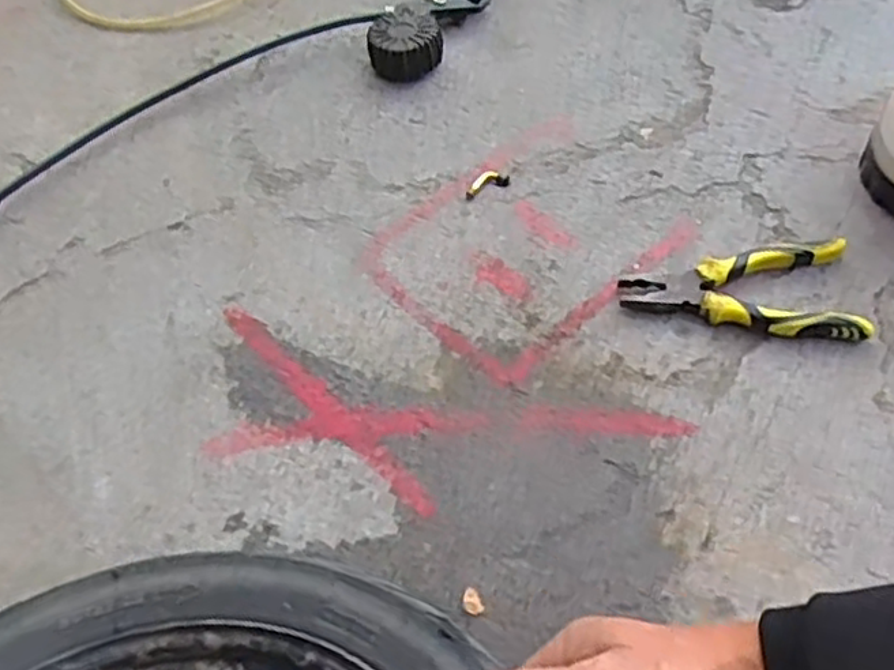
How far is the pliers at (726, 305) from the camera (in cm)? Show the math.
Edges: (617, 287), (841, 259)
Actual span across the view ≈ 18.1 cm
Span in pixels = √((841 − 617)² + (287 − 259)²) = 226 px
Focal length ≈ 850 px
Distance from the camera = focal length × actual span ÷ span in pixels = 850 × 18.1 ÷ 226 = 68.1 cm
